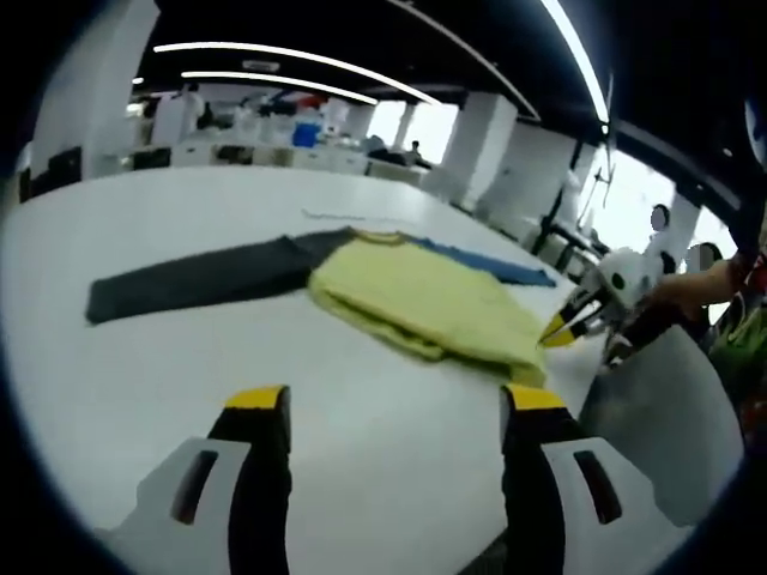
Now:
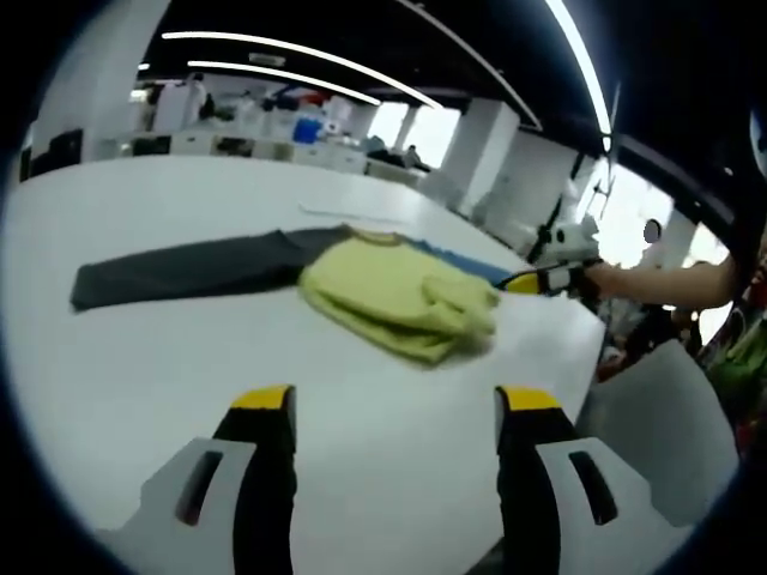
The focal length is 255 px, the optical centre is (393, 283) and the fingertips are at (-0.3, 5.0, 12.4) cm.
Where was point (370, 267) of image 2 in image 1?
[376, 268]
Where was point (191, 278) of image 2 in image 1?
[201, 287]
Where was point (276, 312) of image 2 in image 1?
[284, 315]
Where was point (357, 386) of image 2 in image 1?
[367, 383]
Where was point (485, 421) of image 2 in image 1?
[490, 417]
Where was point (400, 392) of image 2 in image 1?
[409, 388]
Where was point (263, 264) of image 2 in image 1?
[270, 269]
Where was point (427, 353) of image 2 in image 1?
[435, 350]
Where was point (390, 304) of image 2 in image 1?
[396, 303]
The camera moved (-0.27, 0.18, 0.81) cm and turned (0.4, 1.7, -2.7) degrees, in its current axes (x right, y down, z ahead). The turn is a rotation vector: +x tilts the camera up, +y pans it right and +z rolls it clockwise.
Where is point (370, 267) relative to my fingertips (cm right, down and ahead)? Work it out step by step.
Same point in image 1: (376, 268)
Lens distortion: small
Corrected for the turn = (376, 268) rotated by (-0.4, -1.7, 2.7) degrees = (369, 269)
Parallax in y = 269 - 267 = 2 px, too small to triangulate
Estimated depth ≈ 37.5 cm
Right of the camera = (x - centre x) × depth / focal length = (370 - 393) × 37.5 / 255 = -3.4 cm
Down from the camera = (y - centre y) × depth / focal length = (267 - 283) × 37.5 / 255 = -2.4 cm
From the fingertips = (right, down, depth) - fingertips = (-3.4, -2.4, 37.5) - (-0.3, 5.0, 12.4) = (-3.1, -7.4, 25.1) cm
Is that point where the fingertips would close? no
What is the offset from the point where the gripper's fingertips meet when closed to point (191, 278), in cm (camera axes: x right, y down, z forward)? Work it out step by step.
Same point in image 1: (201, 287)
Lens distortion: too large to triangulate
Estimated depth ≈ 21.6 cm
Right of the camera ≈ -22.4 cm
Down from the camera ≈ -0.5 cm
From the fingertips = (right, down, depth) - fingertips = (-22.4, -0.5, 21.6) - (-0.3, 5.0, 12.4) = (-22.1, -5.5, 9.2) cm
Is that point where the fingertips would close? no
